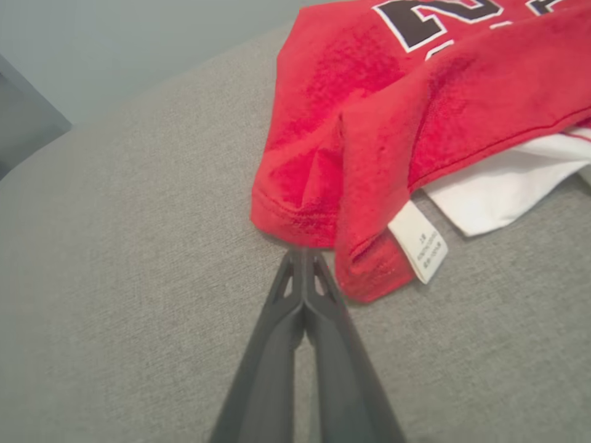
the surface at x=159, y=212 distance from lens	210 millimetres
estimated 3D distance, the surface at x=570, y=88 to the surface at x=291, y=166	146 millimetres
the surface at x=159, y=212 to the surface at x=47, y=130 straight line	1499 millimetres
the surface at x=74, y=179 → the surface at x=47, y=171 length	52 millimetres
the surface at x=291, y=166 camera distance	167 millimetres
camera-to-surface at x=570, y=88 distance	139 millimetres
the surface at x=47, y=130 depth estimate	1291 millimetres
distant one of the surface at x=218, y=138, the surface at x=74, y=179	the surface at x=74, y=179
